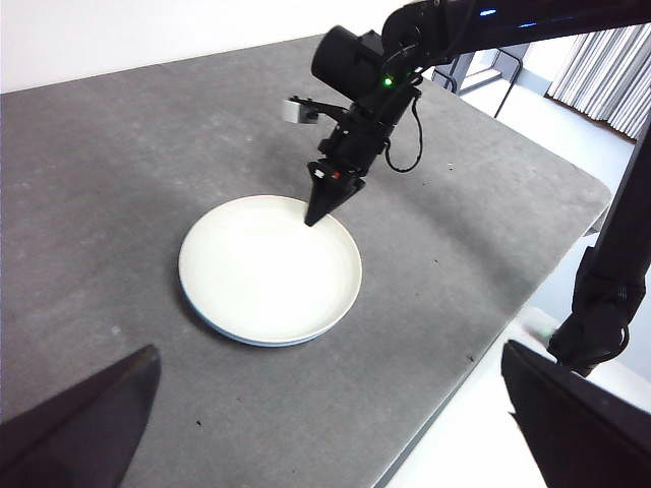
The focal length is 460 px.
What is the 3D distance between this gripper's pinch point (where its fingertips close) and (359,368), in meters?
0.409

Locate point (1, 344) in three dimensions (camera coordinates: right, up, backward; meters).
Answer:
(-0.320, -0.096, -0.447)

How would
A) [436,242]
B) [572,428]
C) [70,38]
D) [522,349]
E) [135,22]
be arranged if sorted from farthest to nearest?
[135,22], [70,38], [436,242], [522,349], [572,428]

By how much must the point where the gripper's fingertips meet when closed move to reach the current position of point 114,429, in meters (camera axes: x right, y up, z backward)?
(-0.049, -0.011, 0.022)

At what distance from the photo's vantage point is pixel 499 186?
853 mm

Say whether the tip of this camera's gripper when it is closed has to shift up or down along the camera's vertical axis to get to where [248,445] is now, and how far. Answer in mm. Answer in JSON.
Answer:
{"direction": "down", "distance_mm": 158}

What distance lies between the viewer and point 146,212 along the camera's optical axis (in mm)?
611

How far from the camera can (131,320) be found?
49.4cm

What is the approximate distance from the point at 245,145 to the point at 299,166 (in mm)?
97

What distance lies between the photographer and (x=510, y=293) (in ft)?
2.167

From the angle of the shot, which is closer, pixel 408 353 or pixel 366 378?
pixel 366 378

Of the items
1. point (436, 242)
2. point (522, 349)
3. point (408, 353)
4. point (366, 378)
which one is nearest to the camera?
point (522, 349)

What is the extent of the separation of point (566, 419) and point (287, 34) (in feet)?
3.781

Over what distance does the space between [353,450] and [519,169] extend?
0.676m

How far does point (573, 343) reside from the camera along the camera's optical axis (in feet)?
1.817

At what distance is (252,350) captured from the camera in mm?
500

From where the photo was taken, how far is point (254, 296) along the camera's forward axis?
535 millimetres

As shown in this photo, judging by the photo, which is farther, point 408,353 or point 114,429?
point 408,353

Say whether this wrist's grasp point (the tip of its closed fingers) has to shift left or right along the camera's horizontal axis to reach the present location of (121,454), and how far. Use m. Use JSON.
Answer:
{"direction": "left", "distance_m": 0.049}

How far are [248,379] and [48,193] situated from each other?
0.368m

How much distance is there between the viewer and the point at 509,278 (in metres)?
0.683

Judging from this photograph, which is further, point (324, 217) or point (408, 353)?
point (324, 217)

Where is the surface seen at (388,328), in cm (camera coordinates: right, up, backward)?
(6.7, -10.4, -56.5)

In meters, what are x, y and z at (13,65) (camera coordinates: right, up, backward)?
(-0.493, 0.276, -0.712)

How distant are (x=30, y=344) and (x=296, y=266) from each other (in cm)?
28.8

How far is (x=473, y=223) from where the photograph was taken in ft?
2.485

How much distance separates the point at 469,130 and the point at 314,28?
48.0 centimetres
